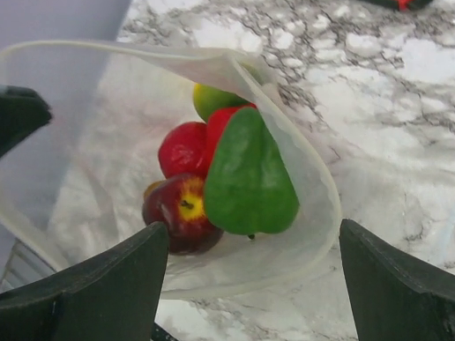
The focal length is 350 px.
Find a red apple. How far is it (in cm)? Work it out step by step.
Position in the image: (173, 203)
Edges: (166, 180), (193, 252)
Span in the image = √((193 − 166)² + (252 − 180)²) = 77 px
True span ≈ 6.6 cm
Distance = focal length × true span ÷ span in the image = 350 × 6.6 ÷ 77 = 30.0 cm
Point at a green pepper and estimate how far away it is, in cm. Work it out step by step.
Position in the image: (249, 193)
Edges: (223, 132), (262, 231)
Span in the image = √((262 − 223)² + (231 − 132)²) = 106 px
True span ≈ 7.3 cm
Distance = focal length × true span ÷ span in the image = 350 × 7.3 ÷ 106 = 24.1 cm
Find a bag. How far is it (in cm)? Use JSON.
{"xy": [65, 190], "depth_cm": 52.8}
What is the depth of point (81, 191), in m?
0.509
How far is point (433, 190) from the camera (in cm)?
29.2
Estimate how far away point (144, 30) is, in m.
0.503
